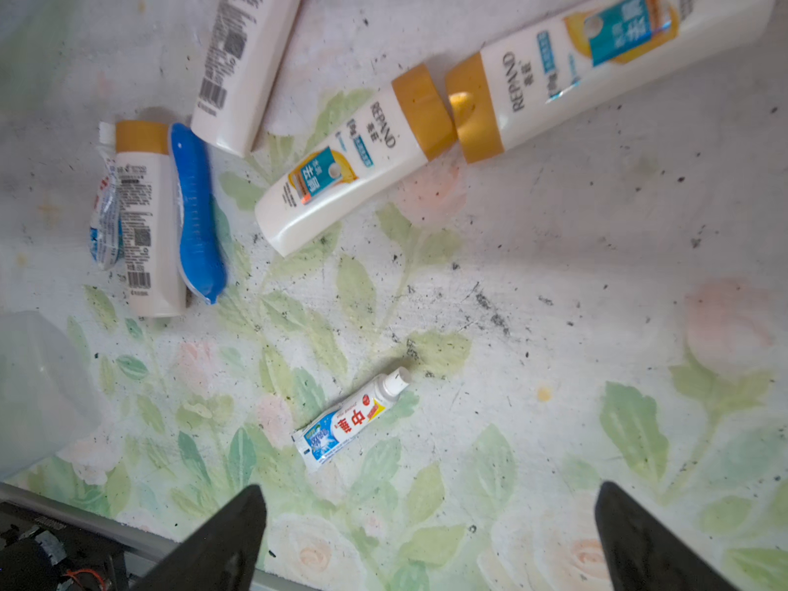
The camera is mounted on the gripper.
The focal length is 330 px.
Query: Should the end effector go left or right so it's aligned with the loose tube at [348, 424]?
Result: left
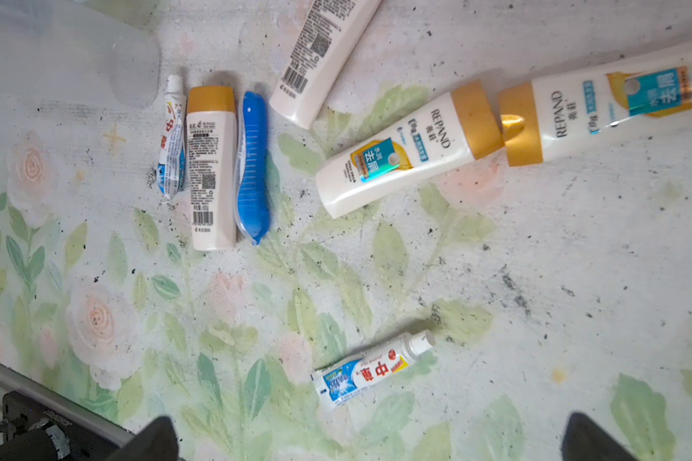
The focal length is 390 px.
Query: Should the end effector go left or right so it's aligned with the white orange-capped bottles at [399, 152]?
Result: right
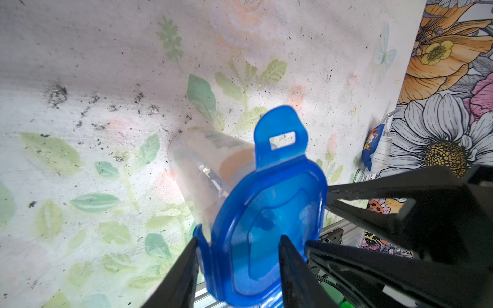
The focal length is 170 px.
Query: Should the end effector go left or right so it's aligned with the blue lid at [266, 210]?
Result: right
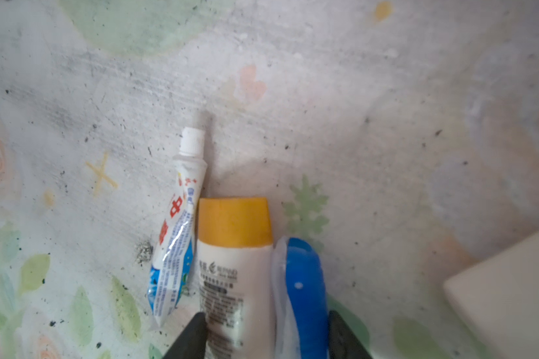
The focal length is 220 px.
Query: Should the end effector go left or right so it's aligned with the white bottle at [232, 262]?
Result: left
